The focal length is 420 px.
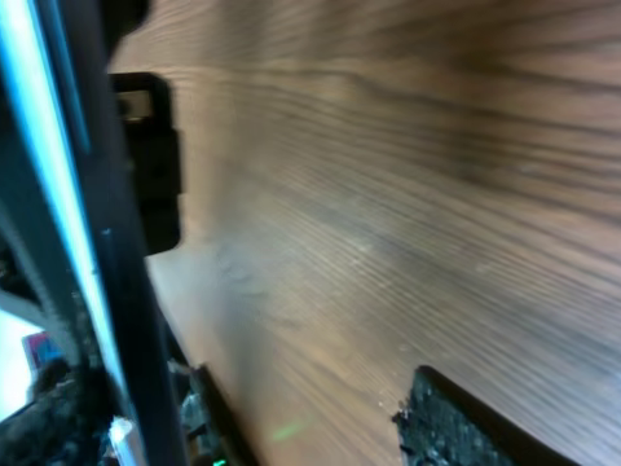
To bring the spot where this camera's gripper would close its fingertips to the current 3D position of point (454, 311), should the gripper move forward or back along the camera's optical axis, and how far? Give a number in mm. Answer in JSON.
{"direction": "forward", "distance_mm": 66}

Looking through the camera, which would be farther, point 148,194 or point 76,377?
point 148,194

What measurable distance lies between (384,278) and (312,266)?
0.060 meters

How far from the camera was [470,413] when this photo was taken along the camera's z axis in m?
0.074

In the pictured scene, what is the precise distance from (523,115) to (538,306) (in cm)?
5.7

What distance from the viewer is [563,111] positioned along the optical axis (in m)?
0.116

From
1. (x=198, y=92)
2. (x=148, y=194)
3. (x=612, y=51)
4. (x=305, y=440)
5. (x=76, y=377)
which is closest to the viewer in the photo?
(x=76, y=377)

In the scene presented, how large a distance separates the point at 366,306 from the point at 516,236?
0.288ft

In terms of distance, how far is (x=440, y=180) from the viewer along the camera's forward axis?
15.4 centimetres

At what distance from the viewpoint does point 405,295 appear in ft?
0.597

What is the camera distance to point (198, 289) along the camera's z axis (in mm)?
462

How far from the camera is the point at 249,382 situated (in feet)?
1.249

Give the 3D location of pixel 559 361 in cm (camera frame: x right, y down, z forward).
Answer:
(7.4, 3.8, 13.2)

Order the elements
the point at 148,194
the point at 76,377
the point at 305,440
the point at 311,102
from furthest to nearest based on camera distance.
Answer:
1. the point at 305,440
2. the point at 311,102
3. the point at 148,194
4. the point at 76,377

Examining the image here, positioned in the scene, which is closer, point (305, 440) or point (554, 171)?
point (554, 171)

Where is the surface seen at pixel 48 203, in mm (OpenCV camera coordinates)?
(-55, -6, 83)

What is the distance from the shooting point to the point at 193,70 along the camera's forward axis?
0.337 m

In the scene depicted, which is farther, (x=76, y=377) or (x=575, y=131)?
(x=575, y=131)

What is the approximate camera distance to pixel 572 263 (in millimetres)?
122

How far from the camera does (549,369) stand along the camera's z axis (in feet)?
0.442

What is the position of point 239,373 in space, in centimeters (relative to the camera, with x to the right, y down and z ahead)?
(-6.8, 13.5, 39.8)

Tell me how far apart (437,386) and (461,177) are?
0.081 meters

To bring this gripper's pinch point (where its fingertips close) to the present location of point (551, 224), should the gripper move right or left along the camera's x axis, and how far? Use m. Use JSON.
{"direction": "right", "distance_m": 0.077}

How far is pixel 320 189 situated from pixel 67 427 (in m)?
0.167

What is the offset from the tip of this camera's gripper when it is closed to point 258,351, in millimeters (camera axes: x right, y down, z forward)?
(-34, 63, 250)

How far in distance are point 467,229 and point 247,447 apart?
374 mm

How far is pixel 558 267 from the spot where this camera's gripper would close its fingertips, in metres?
0.089
